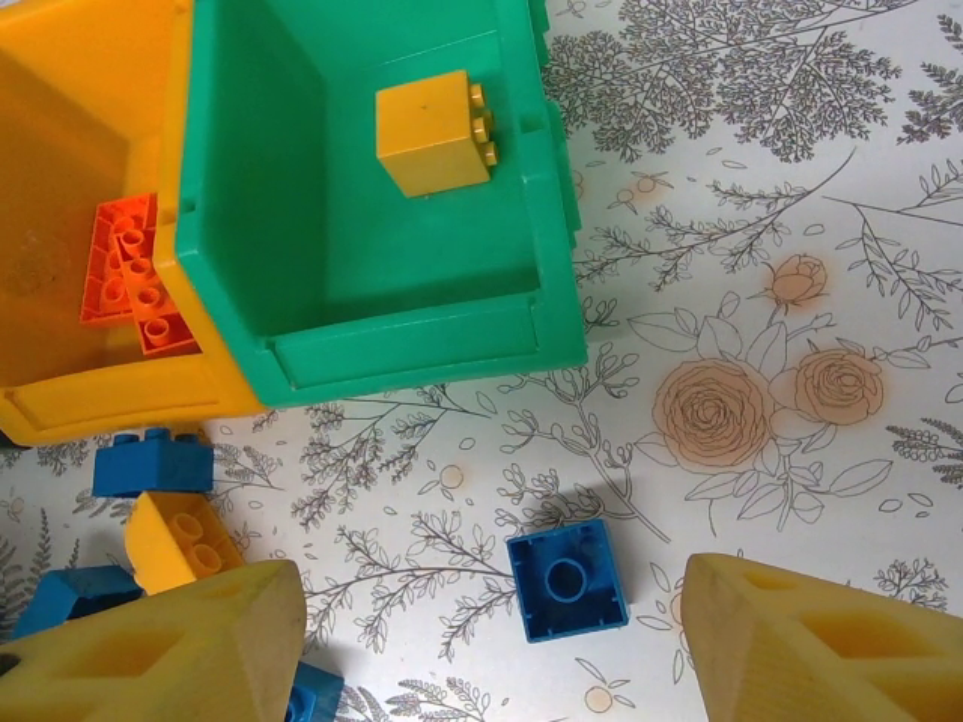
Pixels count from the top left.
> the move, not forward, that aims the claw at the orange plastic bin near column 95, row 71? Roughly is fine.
Move 0.18 m left and 0.08 m up to align with the orange plastic bin.
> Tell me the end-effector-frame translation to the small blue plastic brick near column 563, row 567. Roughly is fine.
The fingertips will meet the small blue plastic brick near column 563, row 567 after a gripper-frame move of 0.02 m right, 0.07 m down and 0.07 m forward.
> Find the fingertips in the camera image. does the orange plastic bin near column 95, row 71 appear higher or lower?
The orange plastic bin near column 95, row 71 is higher in the camera image.
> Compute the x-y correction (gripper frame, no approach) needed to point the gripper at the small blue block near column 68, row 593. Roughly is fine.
Approximately 0.16 m left and 0.10 m down.
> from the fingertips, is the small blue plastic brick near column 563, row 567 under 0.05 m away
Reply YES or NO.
NO
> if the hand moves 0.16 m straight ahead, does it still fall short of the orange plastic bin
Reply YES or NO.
YES
